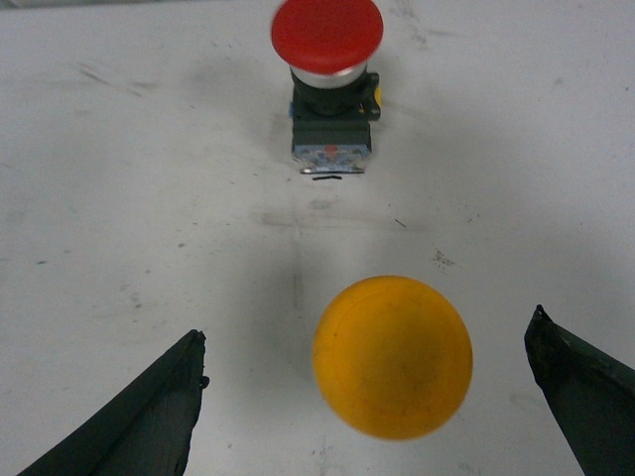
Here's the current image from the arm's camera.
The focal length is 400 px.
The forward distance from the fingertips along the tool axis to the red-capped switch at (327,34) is 72 millimetres.
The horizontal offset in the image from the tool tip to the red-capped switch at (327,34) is 5 millimetres left.
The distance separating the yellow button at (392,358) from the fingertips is 14 millimetres.
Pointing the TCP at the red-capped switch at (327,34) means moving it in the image up.
